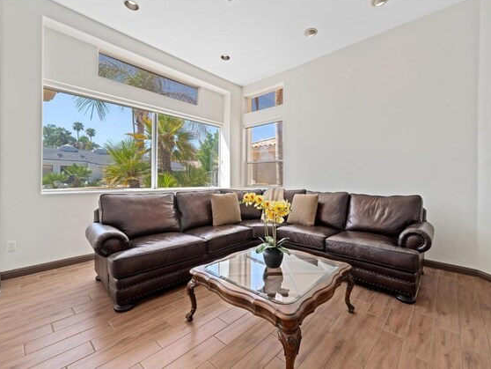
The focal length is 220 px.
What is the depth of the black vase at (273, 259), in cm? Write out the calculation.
Endpoints: (273, 247), (273, 268)
Real size ≈ 16.5 cm
Size in the image = 268 − 247 = 21 px
Distance = focal length × real size ÷ size in the image = 220 × 16.5 ÷ 21 = 172.9 cm
